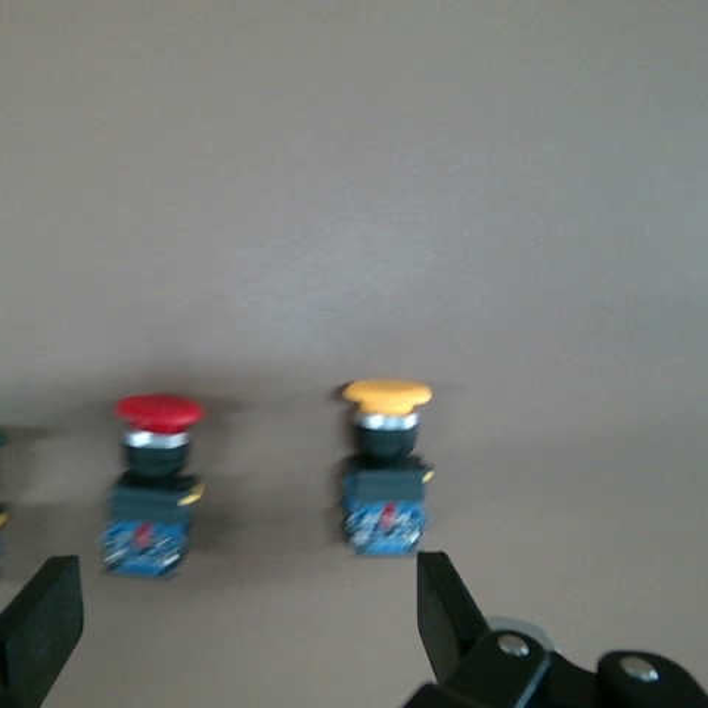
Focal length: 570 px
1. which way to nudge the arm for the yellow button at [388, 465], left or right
right
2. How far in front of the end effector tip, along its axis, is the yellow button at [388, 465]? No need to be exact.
10 cm
